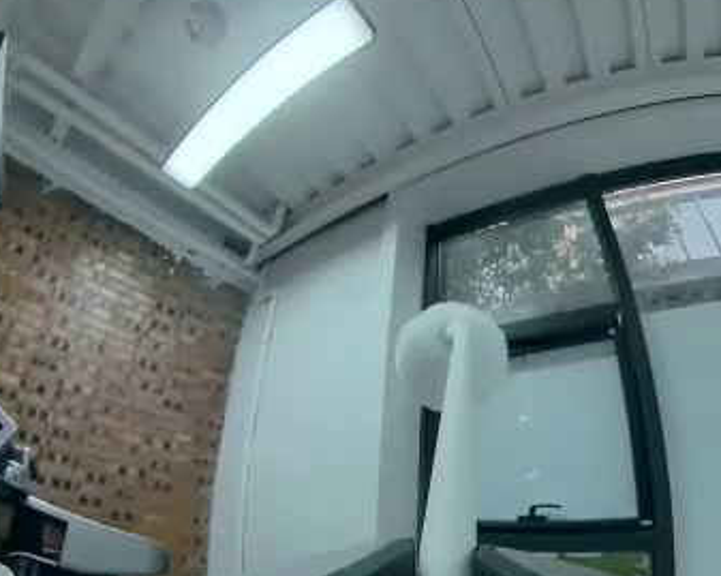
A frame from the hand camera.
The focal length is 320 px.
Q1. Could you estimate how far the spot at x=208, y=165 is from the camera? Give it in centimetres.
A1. 184.2

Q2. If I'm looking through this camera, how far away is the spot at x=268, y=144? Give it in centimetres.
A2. 229.9

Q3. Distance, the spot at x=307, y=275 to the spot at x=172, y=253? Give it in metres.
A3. 1.090

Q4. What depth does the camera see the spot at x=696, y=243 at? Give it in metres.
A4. 1.171

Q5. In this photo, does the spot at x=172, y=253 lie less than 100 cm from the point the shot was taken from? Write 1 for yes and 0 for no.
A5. 0

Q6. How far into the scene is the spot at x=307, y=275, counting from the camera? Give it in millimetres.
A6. 2459

